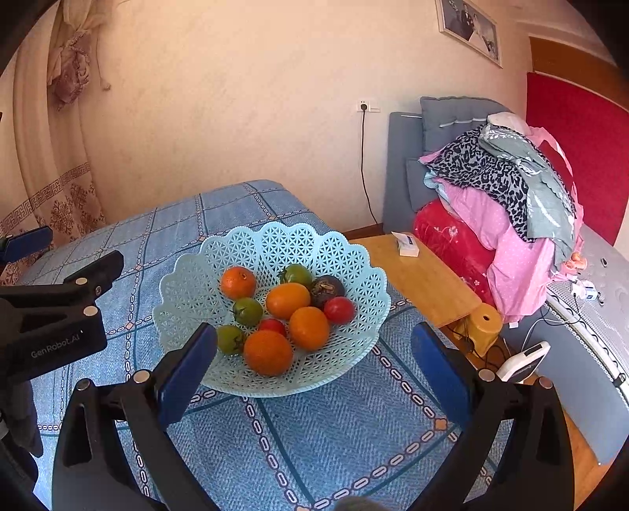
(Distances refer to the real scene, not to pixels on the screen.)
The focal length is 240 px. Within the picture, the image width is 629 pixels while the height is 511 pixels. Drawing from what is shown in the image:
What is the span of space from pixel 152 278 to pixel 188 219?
18.4 centimetres

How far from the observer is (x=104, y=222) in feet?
3.043

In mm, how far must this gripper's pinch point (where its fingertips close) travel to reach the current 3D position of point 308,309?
85

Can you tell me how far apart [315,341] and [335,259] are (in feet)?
0.358

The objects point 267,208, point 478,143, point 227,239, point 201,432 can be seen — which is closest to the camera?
point 201,432

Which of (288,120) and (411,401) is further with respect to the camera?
(288,120)

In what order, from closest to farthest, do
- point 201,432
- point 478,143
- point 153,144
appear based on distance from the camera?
point 201,432
point 153,144
point 478,143

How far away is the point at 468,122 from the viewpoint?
1190 millimetres

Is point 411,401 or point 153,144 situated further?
point 153,144

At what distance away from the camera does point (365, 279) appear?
24.1 centimetres

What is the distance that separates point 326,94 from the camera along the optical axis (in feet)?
3.546

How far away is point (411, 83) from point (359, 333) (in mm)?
1668

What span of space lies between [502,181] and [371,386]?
1121mm

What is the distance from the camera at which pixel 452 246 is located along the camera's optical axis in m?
1.112

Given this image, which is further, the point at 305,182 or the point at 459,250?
the point at 305,182

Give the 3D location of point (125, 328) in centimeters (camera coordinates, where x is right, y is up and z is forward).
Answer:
(-24.0, -9.2, 23.5)

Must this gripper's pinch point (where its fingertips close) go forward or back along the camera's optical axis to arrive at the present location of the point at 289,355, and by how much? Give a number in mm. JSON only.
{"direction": "forward", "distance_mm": 46}

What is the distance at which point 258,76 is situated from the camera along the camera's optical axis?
0.909 metres

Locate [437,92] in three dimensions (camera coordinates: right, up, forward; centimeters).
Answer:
(90.6, 118.9, 126.5)

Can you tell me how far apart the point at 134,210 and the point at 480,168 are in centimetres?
182.1

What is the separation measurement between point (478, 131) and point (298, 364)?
5.397ft

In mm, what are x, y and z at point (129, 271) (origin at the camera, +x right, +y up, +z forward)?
(-307, -23, 324)

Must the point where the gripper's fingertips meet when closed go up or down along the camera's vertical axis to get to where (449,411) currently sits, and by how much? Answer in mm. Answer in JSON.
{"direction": "down", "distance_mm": 19}

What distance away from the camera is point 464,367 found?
0.223 ft

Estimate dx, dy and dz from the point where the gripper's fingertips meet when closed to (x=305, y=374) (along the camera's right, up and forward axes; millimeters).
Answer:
(-6, -56, 47)

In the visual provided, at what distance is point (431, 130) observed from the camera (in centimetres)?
118.9

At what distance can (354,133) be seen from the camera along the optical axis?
126.7 centimetres
